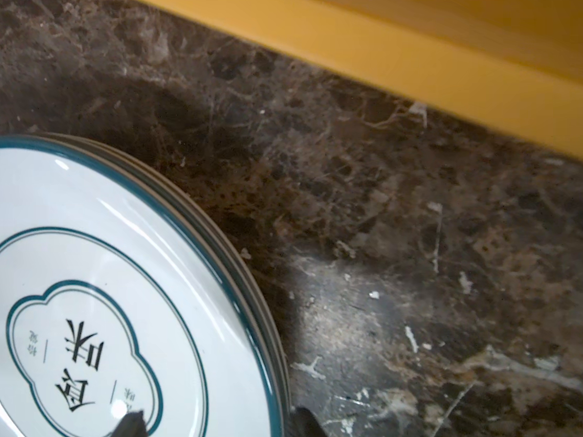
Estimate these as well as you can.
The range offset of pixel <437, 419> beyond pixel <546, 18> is 1.5 in.
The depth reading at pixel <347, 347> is 5.9 in.
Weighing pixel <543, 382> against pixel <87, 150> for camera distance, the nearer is pixel <87, 150>.
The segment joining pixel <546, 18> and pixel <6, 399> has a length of 10.5 in.
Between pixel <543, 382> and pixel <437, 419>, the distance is 1.5 in.
